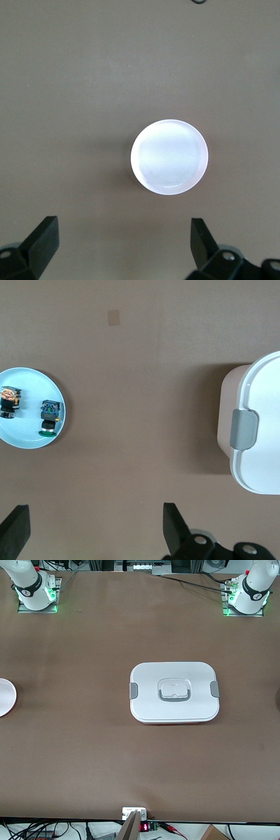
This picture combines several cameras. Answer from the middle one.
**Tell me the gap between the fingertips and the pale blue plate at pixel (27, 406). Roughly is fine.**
~0.41 m

